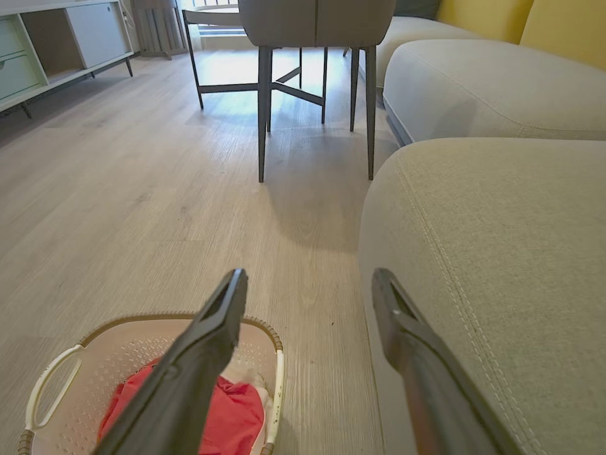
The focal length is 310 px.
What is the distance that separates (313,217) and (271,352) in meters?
0.506

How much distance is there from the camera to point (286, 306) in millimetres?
652

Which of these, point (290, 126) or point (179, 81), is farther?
point (179, 81)

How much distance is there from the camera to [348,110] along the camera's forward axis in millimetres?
1548

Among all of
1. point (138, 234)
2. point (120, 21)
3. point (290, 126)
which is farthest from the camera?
point (120, 21)

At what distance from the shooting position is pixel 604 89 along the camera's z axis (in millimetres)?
582

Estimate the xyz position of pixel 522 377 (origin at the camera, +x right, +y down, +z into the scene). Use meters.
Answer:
(0.147, 0.100, 0.202)

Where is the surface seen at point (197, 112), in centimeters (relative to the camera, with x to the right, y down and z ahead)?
(-56.3, -61.5, 164.5)

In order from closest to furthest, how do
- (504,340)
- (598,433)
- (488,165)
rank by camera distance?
(598,433) < (504,340) < (488,165)

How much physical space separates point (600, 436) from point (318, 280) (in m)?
0.552

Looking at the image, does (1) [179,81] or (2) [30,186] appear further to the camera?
(1) [179,81]

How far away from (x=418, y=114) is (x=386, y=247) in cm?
77.4

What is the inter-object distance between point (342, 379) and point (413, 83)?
983mm

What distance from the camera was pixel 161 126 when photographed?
1502 millimetres

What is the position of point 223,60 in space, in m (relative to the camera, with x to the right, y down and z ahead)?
(-0.659, -1.387, 2.557)

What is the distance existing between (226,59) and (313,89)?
4.447ft

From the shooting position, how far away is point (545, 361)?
0.660 feet

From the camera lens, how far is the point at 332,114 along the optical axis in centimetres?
151.7

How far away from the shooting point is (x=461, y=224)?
306 millimetres

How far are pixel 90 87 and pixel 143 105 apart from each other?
2.362ft

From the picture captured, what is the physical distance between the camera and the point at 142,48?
2621 mm

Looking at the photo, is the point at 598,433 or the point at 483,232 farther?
the point at 483,232

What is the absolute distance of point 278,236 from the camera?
0.833 metres
